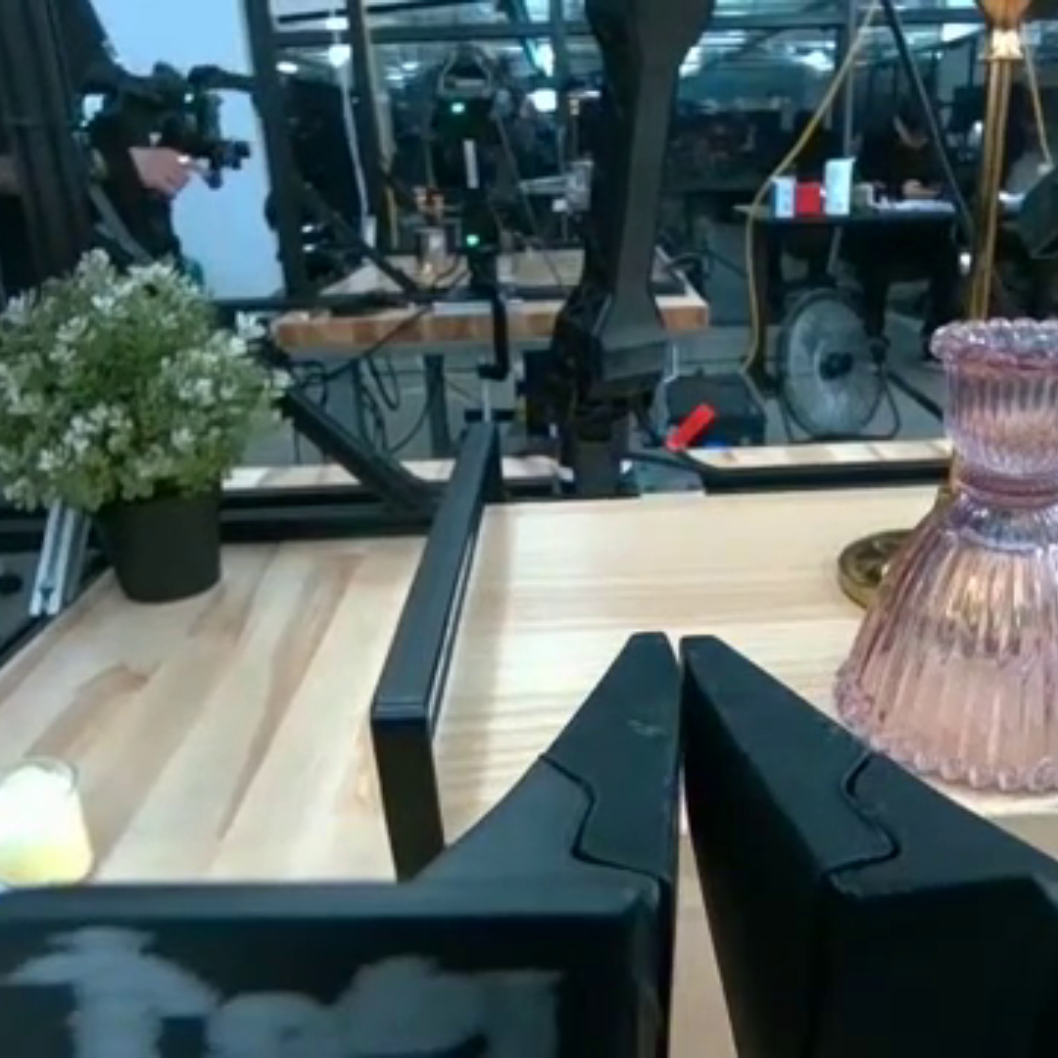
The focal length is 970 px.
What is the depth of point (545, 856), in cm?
6.1
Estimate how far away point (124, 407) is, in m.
0.537
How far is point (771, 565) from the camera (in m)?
0.312
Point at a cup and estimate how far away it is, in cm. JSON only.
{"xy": [10, 821], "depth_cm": 36.7}
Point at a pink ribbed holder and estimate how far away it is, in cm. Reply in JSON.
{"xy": [983, 680], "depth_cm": 20.2}
